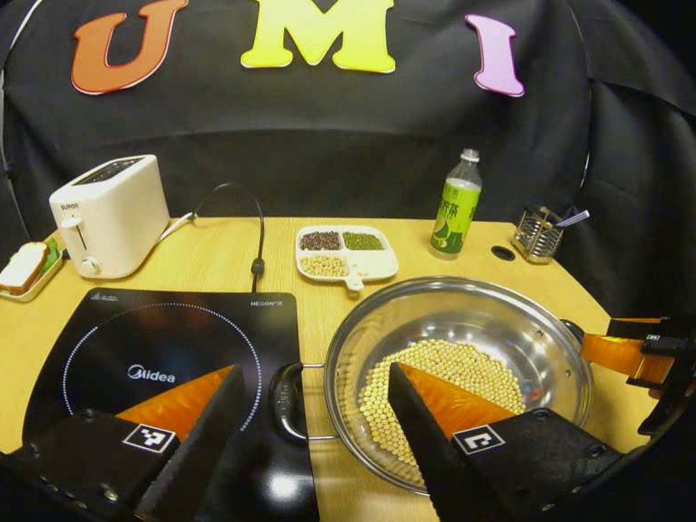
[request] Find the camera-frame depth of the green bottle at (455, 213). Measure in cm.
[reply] Roughly 41.7 cm from the viewpoint.
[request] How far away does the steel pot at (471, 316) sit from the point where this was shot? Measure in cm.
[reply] 29.4 cm or so.
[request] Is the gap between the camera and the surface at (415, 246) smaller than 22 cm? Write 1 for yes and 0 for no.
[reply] 0
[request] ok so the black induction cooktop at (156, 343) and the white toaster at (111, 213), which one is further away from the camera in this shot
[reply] The white toaster is further away.
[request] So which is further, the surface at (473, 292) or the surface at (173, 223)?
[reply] The surface at (173, 223) sits farther back.
